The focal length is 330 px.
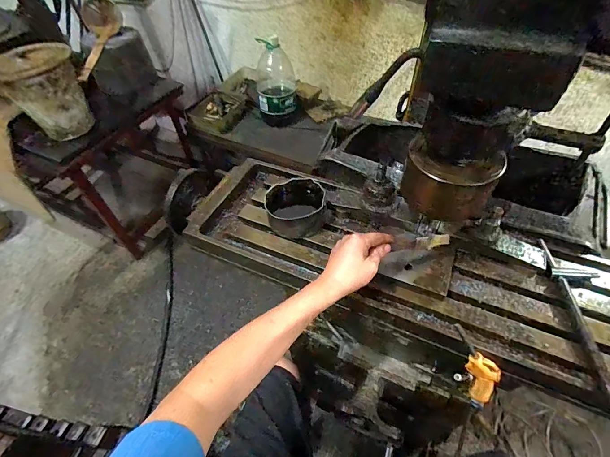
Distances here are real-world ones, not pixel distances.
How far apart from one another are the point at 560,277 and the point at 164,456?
1.899 feet

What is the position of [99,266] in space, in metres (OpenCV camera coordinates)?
(-1.033, 0.193, 1.647)

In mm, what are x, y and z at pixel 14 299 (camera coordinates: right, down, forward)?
(-1344, 329, 1514)

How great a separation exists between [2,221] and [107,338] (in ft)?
3.14

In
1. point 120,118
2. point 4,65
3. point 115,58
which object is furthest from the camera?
point 120,118

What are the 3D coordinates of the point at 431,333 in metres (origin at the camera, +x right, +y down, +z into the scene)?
(0.196, 0.162, 0.505)

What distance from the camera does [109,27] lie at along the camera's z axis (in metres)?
1.37

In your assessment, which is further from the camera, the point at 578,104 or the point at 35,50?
the point at 578,104

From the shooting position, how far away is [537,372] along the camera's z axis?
0.45 metres

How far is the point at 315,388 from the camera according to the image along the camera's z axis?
87.4 centimetres

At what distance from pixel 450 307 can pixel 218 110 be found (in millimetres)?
1464

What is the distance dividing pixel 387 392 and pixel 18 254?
192.7 cm

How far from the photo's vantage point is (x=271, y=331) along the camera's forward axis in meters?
0.39

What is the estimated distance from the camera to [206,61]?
2.00 m

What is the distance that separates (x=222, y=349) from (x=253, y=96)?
1.52 m

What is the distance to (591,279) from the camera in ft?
1.71

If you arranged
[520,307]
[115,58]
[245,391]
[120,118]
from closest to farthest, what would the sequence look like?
[245,391], [520,307], [115,58], [120,118]

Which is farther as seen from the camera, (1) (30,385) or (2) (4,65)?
(1) (30,385)

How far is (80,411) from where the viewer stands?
1229mm

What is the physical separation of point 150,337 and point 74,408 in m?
0.34

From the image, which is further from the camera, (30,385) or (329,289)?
(30,385)

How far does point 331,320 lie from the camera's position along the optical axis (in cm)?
61.4

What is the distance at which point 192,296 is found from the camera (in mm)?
1521
